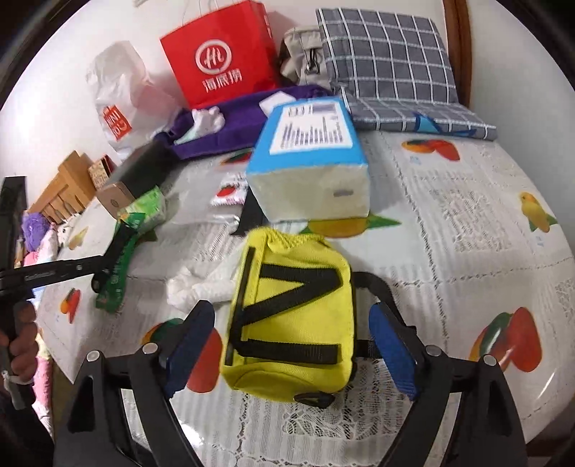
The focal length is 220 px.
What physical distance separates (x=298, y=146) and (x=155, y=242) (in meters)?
0.184

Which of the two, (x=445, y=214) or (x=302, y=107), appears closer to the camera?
(x=445, y=214)

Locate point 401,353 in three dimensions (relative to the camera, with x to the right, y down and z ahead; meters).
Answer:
(0.042, 0.042, 0.069)

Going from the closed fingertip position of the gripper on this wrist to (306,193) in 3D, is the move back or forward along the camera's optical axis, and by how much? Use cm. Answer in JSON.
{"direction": "forward", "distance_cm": 3.3}

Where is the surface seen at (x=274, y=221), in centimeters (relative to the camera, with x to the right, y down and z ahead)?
(-1.5, -2.0, 19.1)

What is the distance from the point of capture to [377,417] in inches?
3.54

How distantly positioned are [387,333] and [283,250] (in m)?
0.078

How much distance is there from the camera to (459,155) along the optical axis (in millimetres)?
209

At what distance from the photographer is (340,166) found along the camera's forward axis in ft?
0.464

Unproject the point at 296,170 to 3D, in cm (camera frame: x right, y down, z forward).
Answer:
(0.3, -5.1, 14.8)

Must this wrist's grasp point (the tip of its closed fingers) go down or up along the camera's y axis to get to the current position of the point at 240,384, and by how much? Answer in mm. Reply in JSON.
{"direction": "down", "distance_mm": 37}

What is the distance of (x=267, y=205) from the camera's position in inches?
6.95

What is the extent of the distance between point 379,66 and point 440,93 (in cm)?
13.5

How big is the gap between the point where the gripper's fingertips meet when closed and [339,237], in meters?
0.068

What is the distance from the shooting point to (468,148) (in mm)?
216

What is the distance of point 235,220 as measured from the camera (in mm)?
205

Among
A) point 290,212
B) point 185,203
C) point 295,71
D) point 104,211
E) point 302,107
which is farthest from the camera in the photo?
point 295,71

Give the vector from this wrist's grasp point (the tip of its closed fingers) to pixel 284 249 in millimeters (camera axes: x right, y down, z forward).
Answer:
(-6, -33, 7)

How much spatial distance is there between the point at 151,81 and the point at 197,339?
72.5cm

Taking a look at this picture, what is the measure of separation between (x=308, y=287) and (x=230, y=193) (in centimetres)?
14.6

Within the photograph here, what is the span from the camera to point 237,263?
0.160 metres

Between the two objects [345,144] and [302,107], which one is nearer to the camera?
[345,144]

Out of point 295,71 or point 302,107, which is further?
point 295,71

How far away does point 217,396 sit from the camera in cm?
11.3

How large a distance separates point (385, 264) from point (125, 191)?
0.316 metres

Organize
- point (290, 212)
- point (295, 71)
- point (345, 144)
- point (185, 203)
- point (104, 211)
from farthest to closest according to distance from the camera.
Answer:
point (295, 71)
point (104, 211)
point (185, 203)
point (290, 212)
point (345, 144)

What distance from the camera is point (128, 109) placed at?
1.104 ft
